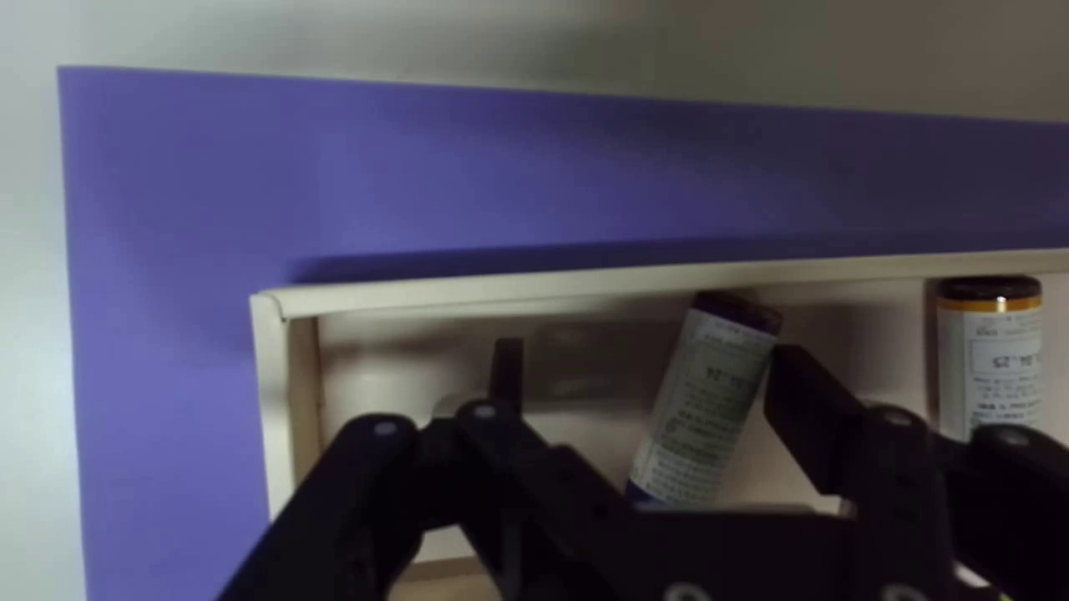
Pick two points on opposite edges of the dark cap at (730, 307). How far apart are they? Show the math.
True size ≈ 2.4 cm
Endpoints: (695, 295), (781, 324)
Size in the image = sqrt((781 - 695)^2 + (324 - 295)^2) = 91 px
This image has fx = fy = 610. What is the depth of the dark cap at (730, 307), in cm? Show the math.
Distance = focal length * true size / size in the image = 610 * 2.4 / 91 = 16.1 cm
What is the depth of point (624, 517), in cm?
8.5
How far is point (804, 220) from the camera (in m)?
0.181
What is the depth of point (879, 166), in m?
0.183
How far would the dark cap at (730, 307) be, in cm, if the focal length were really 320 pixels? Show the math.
Distance = focal length * true size / size in the image = 320 * 2.4 / 91 = 8.4 cm
